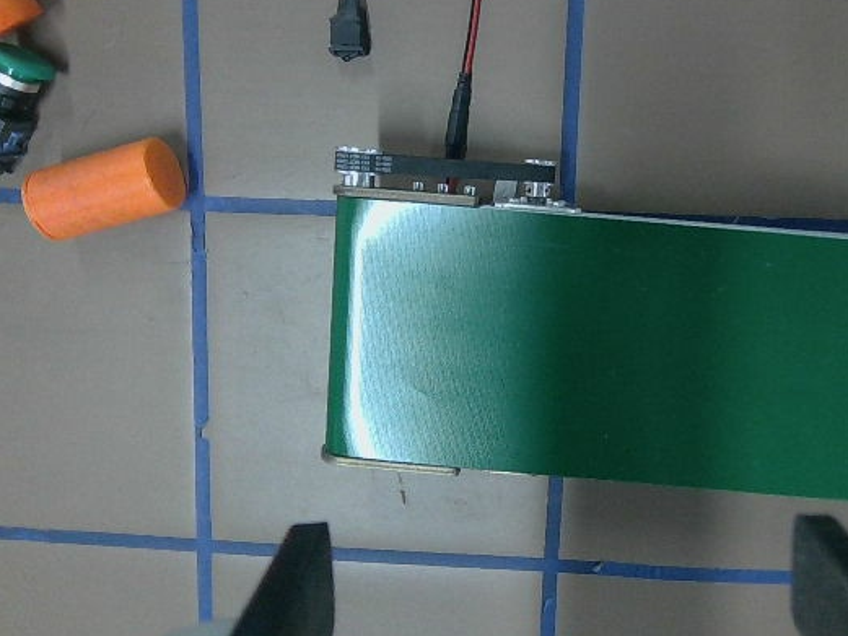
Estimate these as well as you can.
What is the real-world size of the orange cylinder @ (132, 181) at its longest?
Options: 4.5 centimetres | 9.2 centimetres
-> 9.2 centimetres
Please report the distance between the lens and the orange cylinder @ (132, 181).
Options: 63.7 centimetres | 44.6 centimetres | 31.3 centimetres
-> 44.6 centimetres
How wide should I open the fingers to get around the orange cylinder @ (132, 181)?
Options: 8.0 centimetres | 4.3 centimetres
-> 4.3 centimetres
